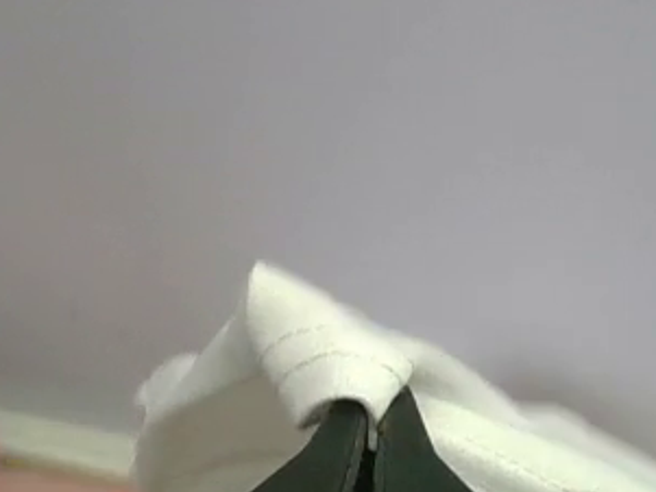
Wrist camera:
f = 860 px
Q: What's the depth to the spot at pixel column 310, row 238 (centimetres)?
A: 60.4 centimetres
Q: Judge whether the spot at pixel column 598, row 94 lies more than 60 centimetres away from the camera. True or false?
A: false
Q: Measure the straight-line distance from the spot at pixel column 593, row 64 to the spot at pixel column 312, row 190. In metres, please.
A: 0.198 metres
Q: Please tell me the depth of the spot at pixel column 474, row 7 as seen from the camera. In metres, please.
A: 0.490 metres
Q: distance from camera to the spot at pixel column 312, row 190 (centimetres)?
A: 57.9 centimetres
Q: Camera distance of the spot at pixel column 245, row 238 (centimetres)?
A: 61.0 centimetres
